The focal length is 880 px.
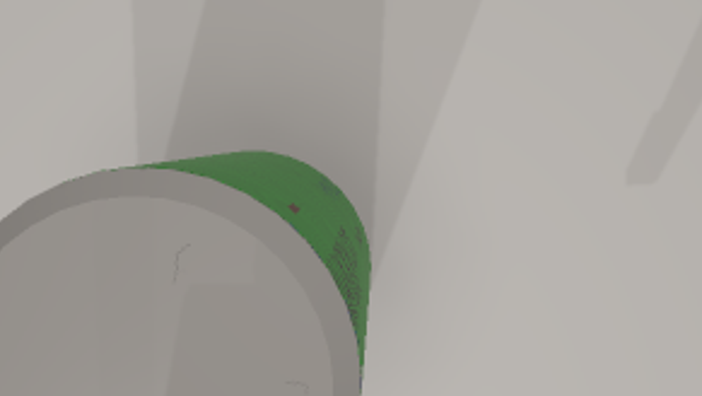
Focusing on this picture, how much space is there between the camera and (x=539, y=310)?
251 mm

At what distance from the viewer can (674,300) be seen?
249mm

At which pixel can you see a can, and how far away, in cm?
[158,365], 13.1 cm

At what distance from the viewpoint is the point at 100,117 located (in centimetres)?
25.2

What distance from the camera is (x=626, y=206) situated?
0.814 feet
